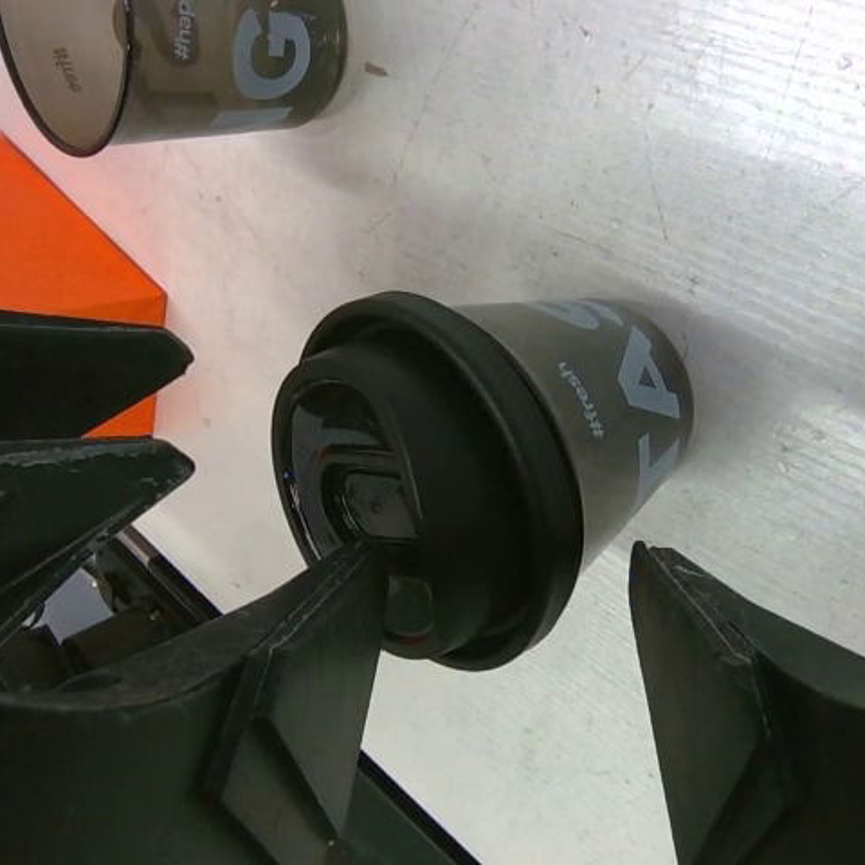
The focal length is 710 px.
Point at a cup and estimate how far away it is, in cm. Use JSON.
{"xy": [103, 71], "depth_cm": 24.9}
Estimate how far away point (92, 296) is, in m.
0.367
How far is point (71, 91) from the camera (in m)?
0.242
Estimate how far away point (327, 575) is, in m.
0.112
